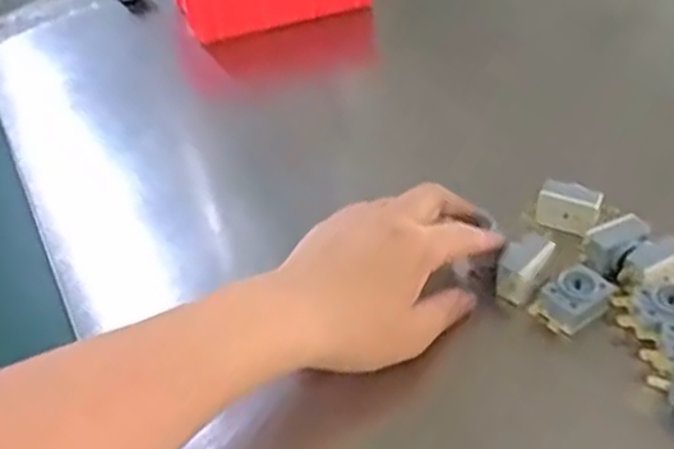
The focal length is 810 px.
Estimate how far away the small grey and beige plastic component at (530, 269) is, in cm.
49.0
